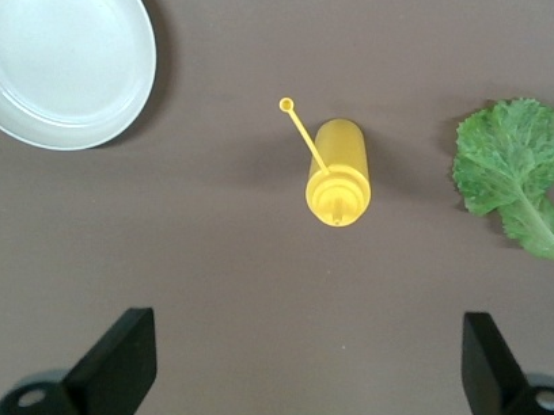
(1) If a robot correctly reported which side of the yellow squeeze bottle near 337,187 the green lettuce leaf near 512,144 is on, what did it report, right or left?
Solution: right
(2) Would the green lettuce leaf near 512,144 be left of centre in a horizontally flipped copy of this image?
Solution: yes
